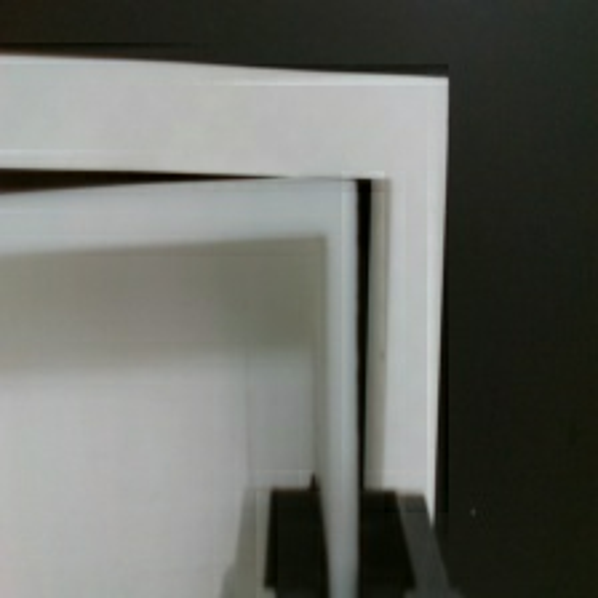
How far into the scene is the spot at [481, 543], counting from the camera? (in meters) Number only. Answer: 0.200
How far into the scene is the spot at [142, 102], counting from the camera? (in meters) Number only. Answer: 0.142
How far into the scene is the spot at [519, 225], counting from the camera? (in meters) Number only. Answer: 0.189
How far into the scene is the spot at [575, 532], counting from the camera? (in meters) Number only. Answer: 0.205
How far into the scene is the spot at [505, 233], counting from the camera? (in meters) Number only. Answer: 0.189
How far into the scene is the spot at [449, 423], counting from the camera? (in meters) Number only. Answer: 0.194
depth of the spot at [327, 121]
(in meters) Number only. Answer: 0.148
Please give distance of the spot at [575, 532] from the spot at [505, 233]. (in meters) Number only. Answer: 0.092
